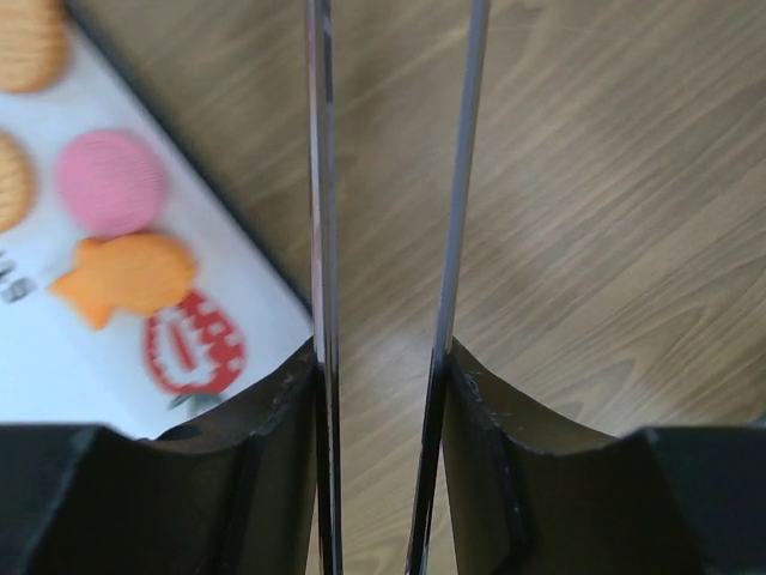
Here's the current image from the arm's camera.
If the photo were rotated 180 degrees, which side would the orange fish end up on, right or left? right
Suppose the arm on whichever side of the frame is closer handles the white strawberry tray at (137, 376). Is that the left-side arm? yes
